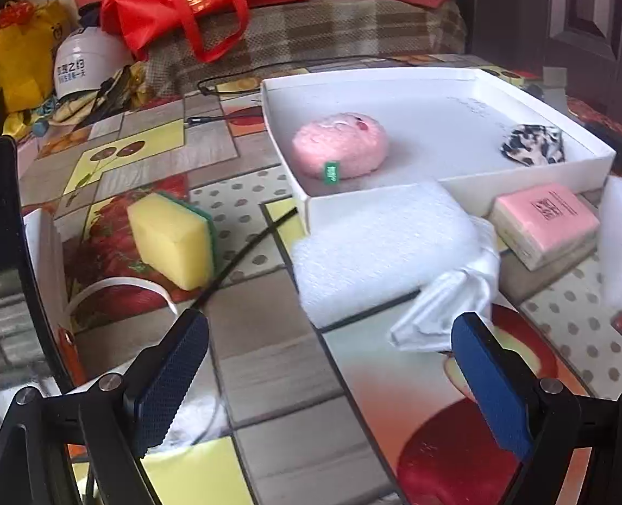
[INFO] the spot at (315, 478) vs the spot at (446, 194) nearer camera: The spot at (315, 478).
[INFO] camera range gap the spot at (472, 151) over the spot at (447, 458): 16 cm.
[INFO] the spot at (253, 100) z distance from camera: 43 cm.
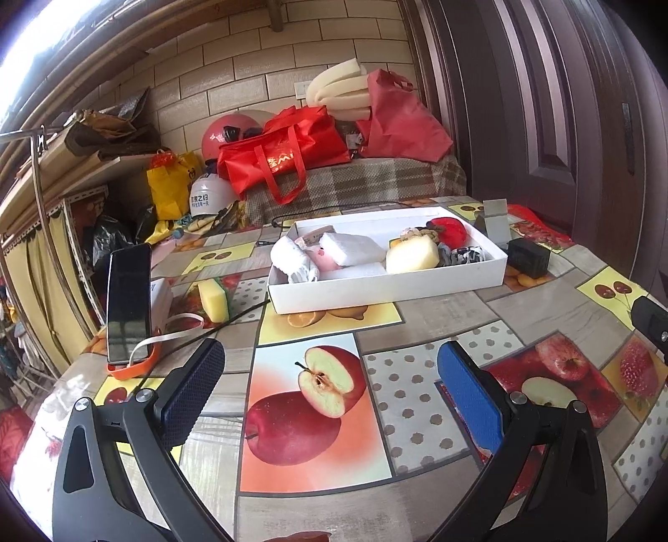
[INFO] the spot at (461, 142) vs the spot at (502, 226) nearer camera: The spot at (502, 226).
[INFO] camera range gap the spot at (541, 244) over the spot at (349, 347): 11 cm.
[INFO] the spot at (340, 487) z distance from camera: 12 cm.
